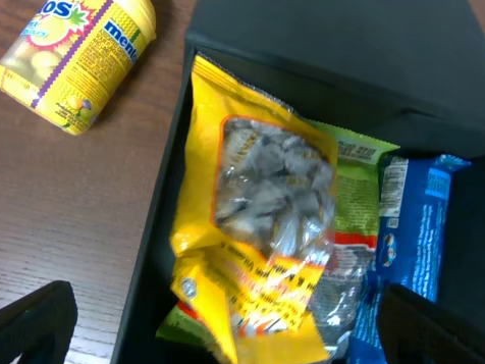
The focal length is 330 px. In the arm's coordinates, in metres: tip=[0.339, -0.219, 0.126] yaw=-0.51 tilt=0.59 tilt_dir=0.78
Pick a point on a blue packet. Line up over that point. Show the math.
Blue packet: at (417, 178)
Spot straight below the gripper: (198, 270)
Gap right in the image: about 0.141 m
Gap up in the image: about 0.050 m
Image right, in the arm's axes = (cos(yaw), sin(yaw)) = (cos(-0.51), sin(-0.51)) = (0.873, -0.488)
Image up, in the arm's axes = (-sin(yaw), cos(yaw)) = (0.488, 0.873)
Move = gap right * image right + gap up * image up = 0.141 * (0.873, -0.488) + 0.050 * (0.488, 0.873) = (0.147, -0.025) m
New position = tip + move = (0.339, -0.219) + (0.147, -0.025) = (0.486, -0.244) m
Distance to move = sqrt(0.147^2 + (-0.025)^2) = 0.149 m
Lined up already (within 0.02 m)? 0.149 >= 0.02, so no
